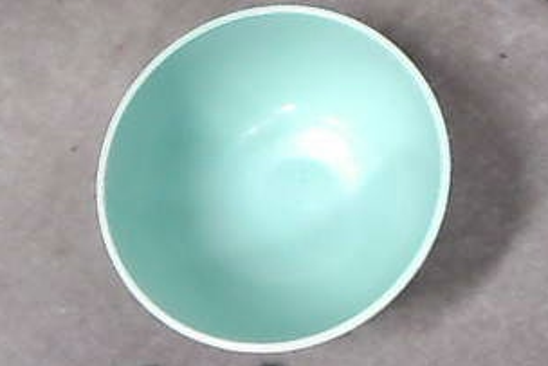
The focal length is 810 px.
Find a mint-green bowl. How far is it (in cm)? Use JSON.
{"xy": [276, 155], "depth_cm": 33.2}
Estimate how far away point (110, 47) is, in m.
0.371
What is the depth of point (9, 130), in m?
0.376
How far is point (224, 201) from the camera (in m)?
0.333
